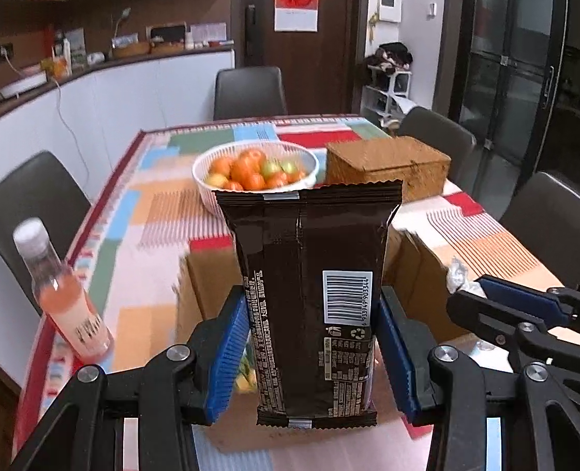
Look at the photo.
### Could you estimate how far the dark brown snack bar @ (313, 301) is from the camera? Use cm.
It's roughly 10.9 centimetres from the lens.

### how far away is the surface at (407, 351) from the camera in this shot
Use cm.
That's 8.6 centimetres.

### What distance separates the surface at (279, 86) from the camera? Use cm.
It's 160.5 centimetres away.

### How far is the surface at (258, 52) from where the picture was taken? Use cm.
I'd estimate 207.9 centimetres.

### The surface at (469, 59) or the surface at (369, 2): which one is nearer the camera?
That's the surface at (469, 59).

### How far away does the surface at (532, 324) sit from the point where this was shot? Use cm.
I'd estimate 10.6 centimetres.

### How far does the camera sit from the surface at (339, 363)? Use cm.
The surface at (339, 363) sits about 12.0 centimetres away.

